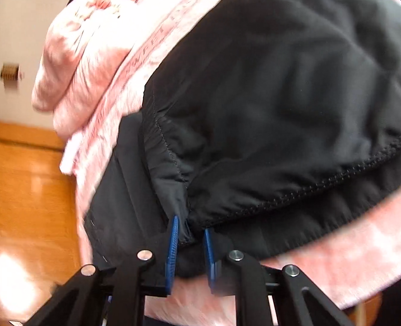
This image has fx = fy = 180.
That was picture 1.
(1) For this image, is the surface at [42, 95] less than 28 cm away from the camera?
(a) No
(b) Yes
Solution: a
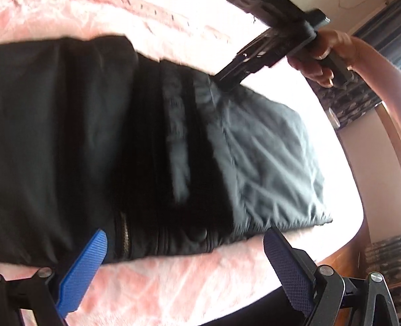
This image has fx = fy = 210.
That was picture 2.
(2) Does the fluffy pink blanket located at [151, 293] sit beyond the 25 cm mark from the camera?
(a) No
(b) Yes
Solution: a
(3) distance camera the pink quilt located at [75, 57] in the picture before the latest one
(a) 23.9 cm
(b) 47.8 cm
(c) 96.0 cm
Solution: b
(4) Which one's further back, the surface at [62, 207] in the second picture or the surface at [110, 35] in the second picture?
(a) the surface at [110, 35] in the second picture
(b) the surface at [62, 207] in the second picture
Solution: a
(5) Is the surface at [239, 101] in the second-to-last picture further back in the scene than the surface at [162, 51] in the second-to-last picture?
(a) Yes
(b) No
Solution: b
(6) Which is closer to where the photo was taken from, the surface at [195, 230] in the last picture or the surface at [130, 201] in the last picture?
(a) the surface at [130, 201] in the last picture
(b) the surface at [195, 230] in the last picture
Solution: a
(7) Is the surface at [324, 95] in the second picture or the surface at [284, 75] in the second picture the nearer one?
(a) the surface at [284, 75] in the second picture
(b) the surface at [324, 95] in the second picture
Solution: a
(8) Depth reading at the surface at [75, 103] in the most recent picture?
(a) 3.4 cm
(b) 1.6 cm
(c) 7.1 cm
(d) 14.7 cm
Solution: d
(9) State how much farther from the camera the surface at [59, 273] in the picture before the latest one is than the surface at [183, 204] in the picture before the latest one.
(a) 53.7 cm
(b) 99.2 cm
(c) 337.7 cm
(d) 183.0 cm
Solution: b
